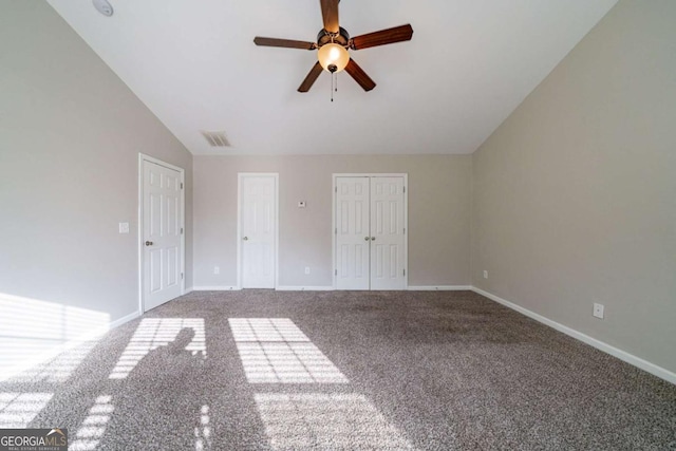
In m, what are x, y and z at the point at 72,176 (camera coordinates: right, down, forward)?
(-2.60, -0.48, 2.48)

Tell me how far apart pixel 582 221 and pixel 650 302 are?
0.87 m

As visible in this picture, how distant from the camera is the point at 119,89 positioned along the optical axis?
2.98m

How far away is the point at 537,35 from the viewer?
8.43 feet

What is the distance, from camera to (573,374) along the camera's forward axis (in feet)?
6.49

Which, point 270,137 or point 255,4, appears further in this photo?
point 270,137

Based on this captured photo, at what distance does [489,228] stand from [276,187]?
3631 mm

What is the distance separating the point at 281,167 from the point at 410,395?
3.85 meters

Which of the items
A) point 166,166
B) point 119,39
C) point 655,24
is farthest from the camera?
point 166,166

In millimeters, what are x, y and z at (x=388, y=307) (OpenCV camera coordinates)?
(710, 1166, 3596)

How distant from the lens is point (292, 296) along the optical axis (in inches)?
163

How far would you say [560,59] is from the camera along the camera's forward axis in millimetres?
2791

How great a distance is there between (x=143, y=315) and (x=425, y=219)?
4469mm

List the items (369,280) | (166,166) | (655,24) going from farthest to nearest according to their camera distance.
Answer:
1. (369,280)
2. (166,166)
3. (655,24)

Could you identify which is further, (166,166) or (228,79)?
(166,166)

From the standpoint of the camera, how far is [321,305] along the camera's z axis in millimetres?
3668

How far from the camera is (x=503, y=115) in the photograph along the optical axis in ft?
11.9

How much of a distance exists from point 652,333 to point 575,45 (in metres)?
2.80

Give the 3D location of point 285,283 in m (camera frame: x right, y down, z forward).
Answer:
(-0.93, 1.03, 4.50)

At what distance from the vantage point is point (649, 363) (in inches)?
80.4

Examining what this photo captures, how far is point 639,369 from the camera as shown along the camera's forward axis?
2.07m

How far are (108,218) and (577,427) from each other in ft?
14.4

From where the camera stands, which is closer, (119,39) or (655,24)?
(655,24)
